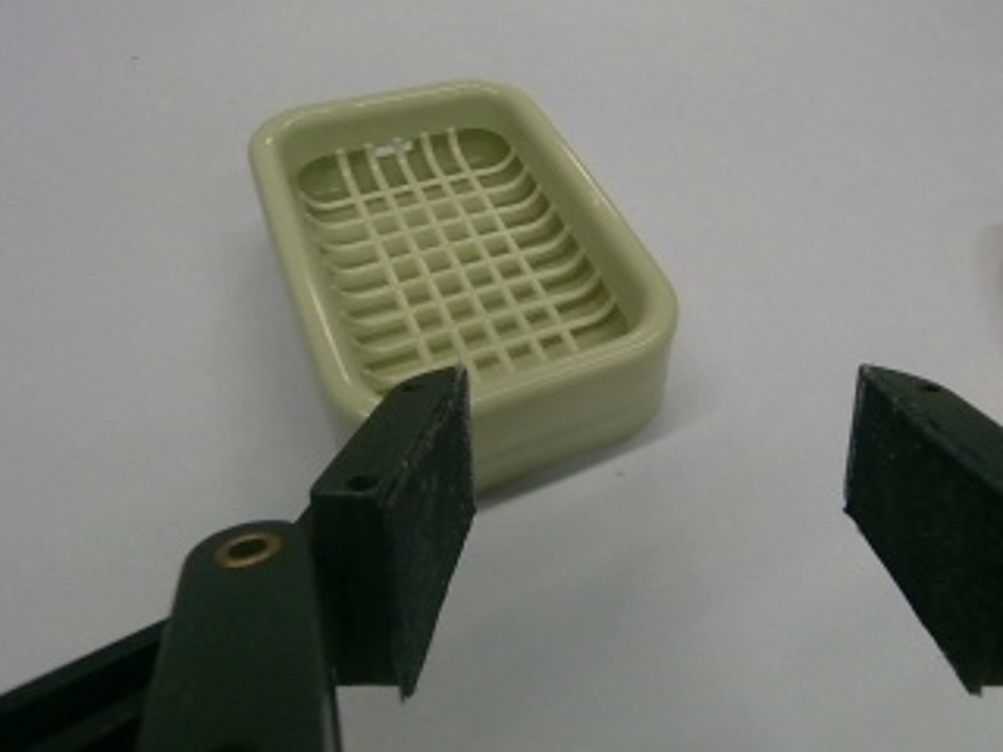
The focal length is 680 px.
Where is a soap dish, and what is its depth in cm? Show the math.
Pixel: (465, 274)
Endpoints: (304, 328), (626, 221)
Size in the image = √((626 - 304)² + (328 - 221)²) = 339 px
True size ≈ 8.4 cm
Depth = focal length · true size / size in the image = 680 · 8.4 / 339 = 16.8 cm
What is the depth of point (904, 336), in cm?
20.8
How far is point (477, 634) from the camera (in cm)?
14.5
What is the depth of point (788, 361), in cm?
19.8
